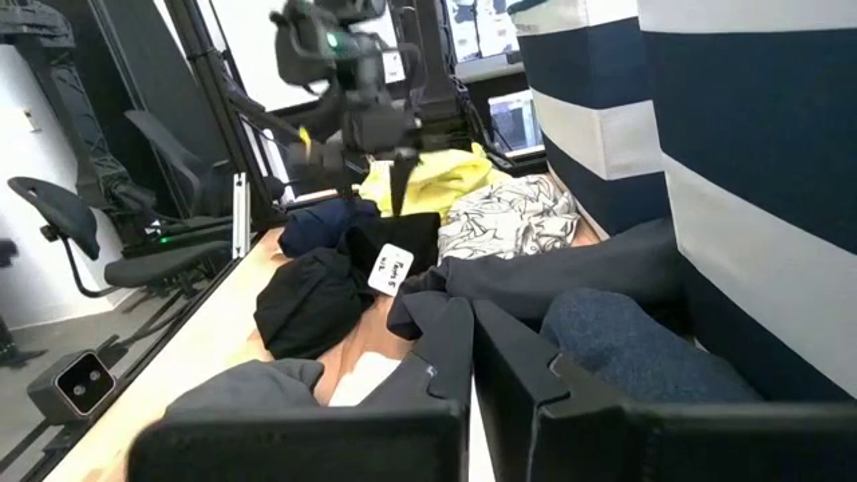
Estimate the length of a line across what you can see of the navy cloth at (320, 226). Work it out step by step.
Actual span ≈ 14.5 cm
Opposite edges: (279, 240), (376, 209)
Span in pixels = √((376 - 279)² + (240 - 209)²) = 102 px
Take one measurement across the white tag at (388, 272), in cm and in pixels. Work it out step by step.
Actual span ≈ 5.4 cm
Opposite edges: (379, 291), (401, 248)
Span in pixels = √((401 - 379)² + (291 - 248)²) = 48 px
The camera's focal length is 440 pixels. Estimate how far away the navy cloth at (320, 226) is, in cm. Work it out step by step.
Depth = focal length × actual span / span in pixels = 440 × 14.5 / 102 = 62.5 cm
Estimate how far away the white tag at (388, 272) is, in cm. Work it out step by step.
Depth = focal length × actual span / span in pixels = 440 × 5.4 / 48 = 49.5 cm
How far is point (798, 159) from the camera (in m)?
0.136
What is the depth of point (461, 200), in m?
0.564
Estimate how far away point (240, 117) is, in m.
0.703
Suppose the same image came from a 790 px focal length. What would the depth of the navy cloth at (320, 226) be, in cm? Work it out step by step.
Depth = focal length × actual span / span in pixels = 790 × 14.5 / 102 = 112.3 cm
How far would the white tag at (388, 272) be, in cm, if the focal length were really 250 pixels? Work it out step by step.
Depth = focal length × actual span / span in pixels = 250 × 5.4 / 48 = 28.1 cm
